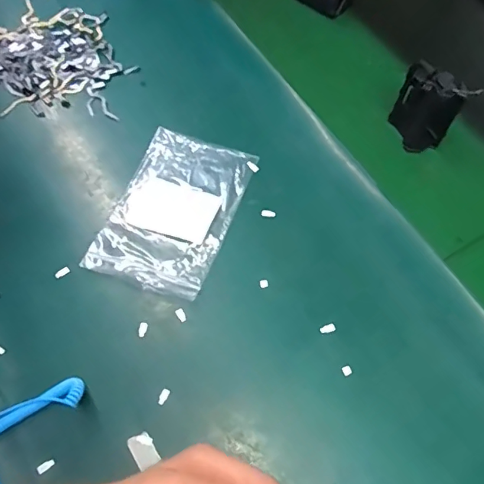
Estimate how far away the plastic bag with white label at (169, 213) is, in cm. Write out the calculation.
Edge pixels: (207, 143), (138, 286)
True span ≈ 13.7 cm
Span in the image = √((207 - 138)² + (286 - 143)²) = 159 px
Focal length ≈ 470 px
Depth = focal length · true span / span in the image = 470 · 13.7 / 159 = 40.5 cm
